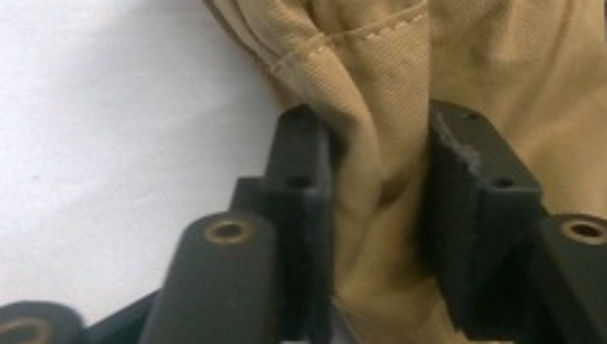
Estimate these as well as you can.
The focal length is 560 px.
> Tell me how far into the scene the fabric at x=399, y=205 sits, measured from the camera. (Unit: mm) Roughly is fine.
About 92 mm from the camera.
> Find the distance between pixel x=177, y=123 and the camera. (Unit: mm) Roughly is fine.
Roughly 111 mm from the viewpoint.
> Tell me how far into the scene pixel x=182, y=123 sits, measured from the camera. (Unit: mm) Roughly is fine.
About 111 mm.
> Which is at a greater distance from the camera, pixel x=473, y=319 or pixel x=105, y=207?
That's pixel x=105, y=207.
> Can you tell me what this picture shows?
A dark robotic gripper is closed around a fold of stitched tan fabric, with a plain white surface beside it.
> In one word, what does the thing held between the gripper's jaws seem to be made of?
Fabric
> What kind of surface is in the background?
A plain white surface
